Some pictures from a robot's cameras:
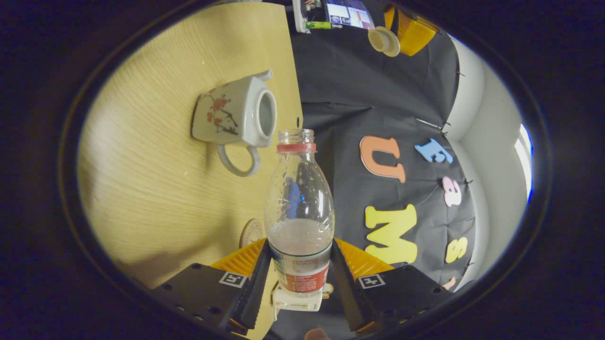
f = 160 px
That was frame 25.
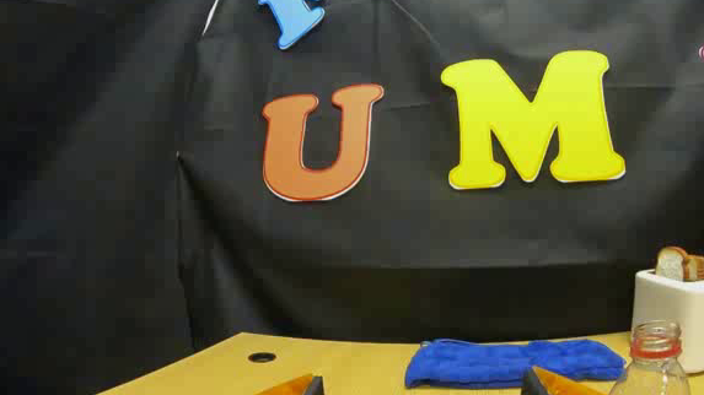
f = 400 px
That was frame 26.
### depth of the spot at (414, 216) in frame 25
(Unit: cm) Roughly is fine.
63 centimetres.

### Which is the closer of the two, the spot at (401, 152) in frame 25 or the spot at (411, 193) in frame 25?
The spot at (411, 193) in frame 25.

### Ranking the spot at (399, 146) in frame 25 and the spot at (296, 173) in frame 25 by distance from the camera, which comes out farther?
The spot at (399, 146) in frame 25.

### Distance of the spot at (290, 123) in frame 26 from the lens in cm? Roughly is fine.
93 centimetres.

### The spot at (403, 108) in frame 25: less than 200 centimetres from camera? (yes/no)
Yes.

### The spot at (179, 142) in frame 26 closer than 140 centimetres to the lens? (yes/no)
Yes.

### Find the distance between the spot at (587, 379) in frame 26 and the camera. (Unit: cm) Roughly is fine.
43 centimetres.

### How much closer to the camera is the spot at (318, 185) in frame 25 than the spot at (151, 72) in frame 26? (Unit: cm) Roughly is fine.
83 centimetres.

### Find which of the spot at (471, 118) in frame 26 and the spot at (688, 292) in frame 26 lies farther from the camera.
The spot at (471, 118) in frame 26.

